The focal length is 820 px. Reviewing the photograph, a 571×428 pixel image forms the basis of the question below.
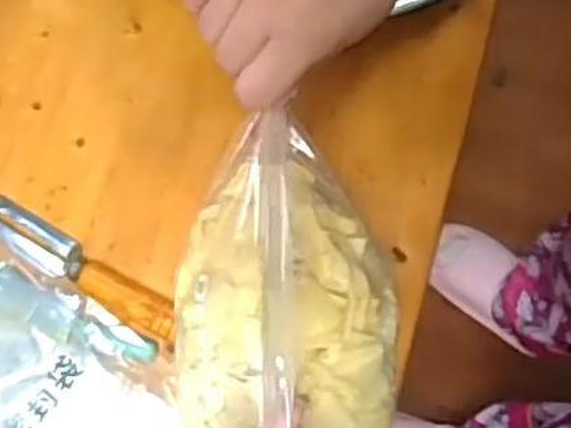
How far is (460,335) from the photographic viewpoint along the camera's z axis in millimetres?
1389

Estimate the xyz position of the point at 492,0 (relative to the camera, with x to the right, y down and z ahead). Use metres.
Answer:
(0.158, -0.165, 0.641)

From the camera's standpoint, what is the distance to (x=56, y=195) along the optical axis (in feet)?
1.90

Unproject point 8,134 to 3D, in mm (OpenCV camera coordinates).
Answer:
(-205, -59, 589)

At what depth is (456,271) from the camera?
1.33 metres

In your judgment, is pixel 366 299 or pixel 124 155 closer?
pixel 366 299

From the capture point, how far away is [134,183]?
58.8 centimetres

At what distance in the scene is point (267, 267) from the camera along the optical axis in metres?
0.46

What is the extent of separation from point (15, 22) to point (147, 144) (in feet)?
0.48

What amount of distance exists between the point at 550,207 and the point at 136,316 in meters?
1.00

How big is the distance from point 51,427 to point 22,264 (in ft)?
0.38

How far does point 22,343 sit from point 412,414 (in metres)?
0.91

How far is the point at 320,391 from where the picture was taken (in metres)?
0.45

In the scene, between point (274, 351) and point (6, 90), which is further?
point (6, 90)

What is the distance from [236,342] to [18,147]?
0.26 m

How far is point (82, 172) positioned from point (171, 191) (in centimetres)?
6.6

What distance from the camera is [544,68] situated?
1.50 metres

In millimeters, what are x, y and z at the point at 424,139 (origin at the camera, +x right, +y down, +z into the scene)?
(103, -56, 618)

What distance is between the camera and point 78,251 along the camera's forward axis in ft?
1.87

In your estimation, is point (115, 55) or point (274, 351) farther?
point (115, 55)

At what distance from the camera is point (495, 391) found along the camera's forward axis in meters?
1.35
